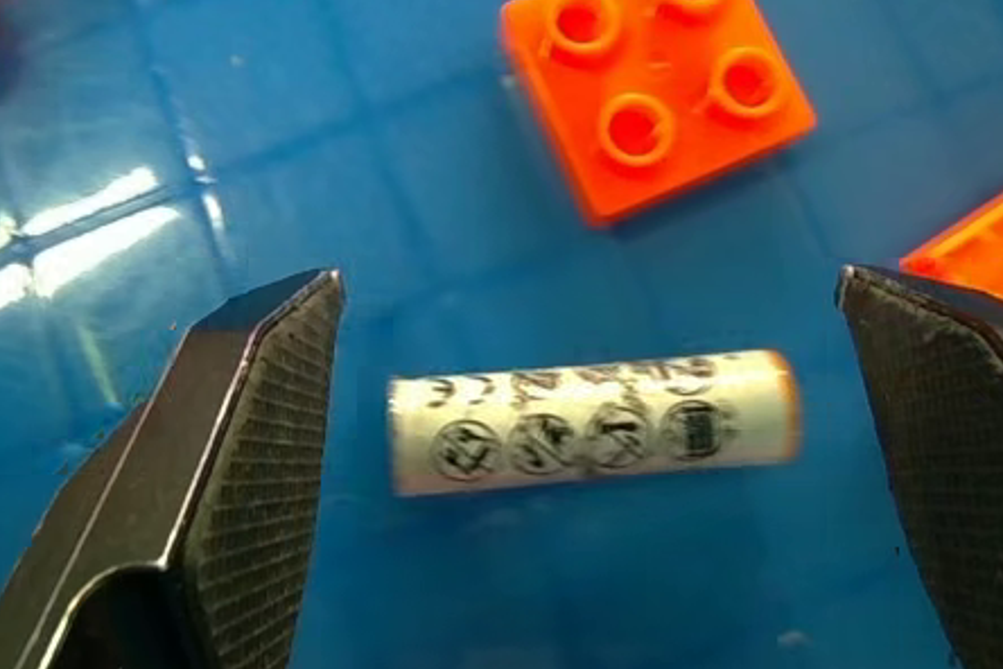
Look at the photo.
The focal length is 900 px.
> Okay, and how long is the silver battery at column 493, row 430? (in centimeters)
4.9 cm
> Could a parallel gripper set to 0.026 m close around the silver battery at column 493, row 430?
yes
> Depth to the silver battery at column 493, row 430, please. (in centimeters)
10.5 cm
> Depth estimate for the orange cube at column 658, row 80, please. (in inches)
4.6 in
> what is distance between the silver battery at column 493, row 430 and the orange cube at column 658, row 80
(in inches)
2.0 in
